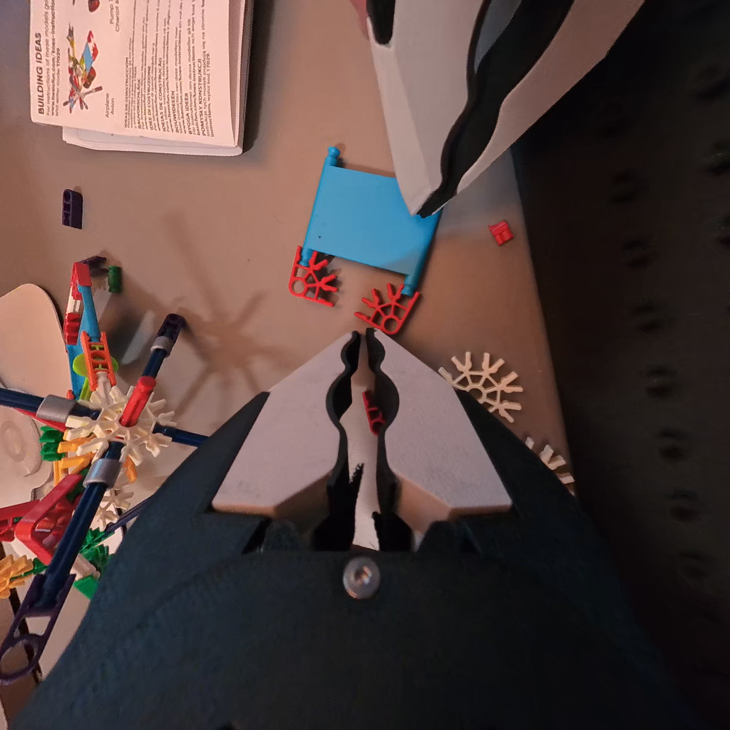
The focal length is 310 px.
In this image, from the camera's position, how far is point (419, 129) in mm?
84

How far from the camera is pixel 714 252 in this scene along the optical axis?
3.70 inches

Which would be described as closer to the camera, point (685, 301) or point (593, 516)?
point (685, 301)

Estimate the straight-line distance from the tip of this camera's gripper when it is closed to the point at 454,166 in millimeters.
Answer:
77

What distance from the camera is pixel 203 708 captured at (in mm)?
38

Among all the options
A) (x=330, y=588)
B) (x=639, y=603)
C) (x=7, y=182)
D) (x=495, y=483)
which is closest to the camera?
(x=330, y=588)

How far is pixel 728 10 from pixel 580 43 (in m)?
0.059

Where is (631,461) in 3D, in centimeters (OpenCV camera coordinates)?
(9.5, 3.5, 11.0)

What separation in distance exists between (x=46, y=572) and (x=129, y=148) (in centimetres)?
21.9

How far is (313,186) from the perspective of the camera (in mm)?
154

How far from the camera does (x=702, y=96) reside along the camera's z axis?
0.297ft

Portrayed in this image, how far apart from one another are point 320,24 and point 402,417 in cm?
18.4

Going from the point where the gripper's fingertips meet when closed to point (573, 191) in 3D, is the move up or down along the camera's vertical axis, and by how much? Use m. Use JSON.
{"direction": "up", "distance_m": 0.045}

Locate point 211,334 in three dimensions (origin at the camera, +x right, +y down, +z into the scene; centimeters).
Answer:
(-9.4, -1.9, 18.7)

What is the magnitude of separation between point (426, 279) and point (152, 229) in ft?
0.570

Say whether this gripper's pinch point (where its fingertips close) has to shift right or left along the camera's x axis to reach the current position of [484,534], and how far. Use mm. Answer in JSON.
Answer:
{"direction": "right", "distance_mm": 23}

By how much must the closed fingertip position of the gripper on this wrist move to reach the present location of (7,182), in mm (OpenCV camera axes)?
(-268, -121, 78)

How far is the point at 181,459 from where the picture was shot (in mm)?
209

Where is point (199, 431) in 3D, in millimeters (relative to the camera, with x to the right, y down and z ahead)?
(-108, 44, 201)

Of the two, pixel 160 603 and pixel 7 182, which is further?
pixel 7 182

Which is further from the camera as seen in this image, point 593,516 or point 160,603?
point 593,516

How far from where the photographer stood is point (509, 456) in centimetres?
7.4

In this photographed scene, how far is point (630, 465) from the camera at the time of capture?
0.361 ft

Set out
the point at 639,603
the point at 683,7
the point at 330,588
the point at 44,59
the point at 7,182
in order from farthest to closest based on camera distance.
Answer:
the point at 7,182, the point at 44,59, the point at 639,603, the point at 683,7, the point at 330,588

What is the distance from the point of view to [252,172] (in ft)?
0.537

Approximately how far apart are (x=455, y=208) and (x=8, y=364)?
1.191 feet

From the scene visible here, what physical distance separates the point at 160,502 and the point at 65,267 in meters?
0.255
